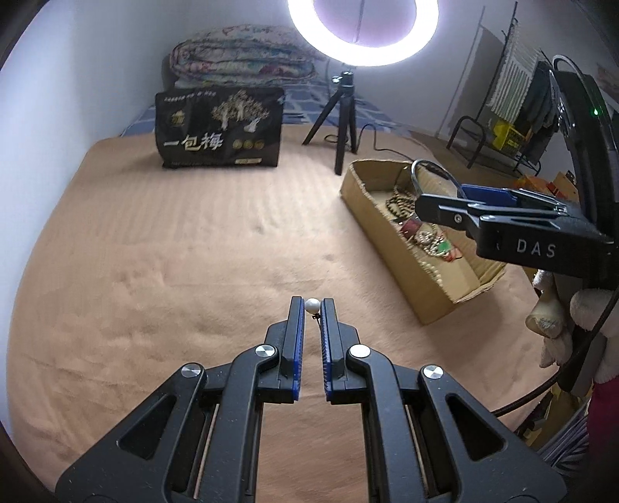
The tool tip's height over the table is 11 centimeters.
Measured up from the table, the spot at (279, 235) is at 0 centimeters.
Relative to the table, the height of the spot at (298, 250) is 0 centimeters.
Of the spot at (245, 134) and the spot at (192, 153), the spot at (245, 134) is higher.
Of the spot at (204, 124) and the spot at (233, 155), the spot at (204, 124) is higher.
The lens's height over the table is 23 centimeters.
